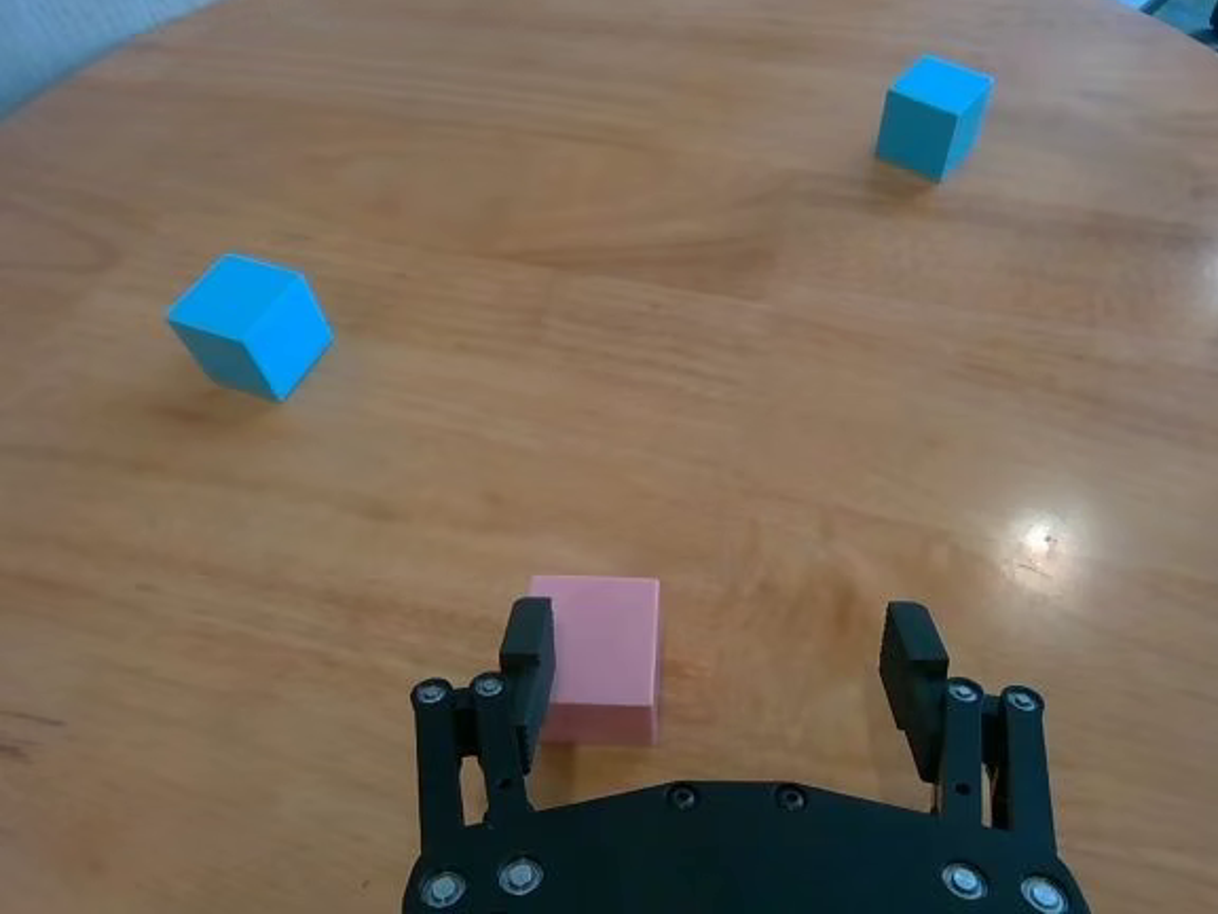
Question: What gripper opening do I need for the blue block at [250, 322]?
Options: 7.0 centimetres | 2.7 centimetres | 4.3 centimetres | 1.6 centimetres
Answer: 4.3 centimetres

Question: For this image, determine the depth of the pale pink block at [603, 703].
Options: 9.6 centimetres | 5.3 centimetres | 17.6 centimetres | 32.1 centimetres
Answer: 17.6 centimetres

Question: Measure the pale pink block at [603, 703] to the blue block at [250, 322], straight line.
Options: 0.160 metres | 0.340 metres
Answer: 0.160 metres

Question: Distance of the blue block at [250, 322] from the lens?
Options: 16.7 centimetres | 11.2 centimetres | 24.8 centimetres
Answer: 24.8 centimetres

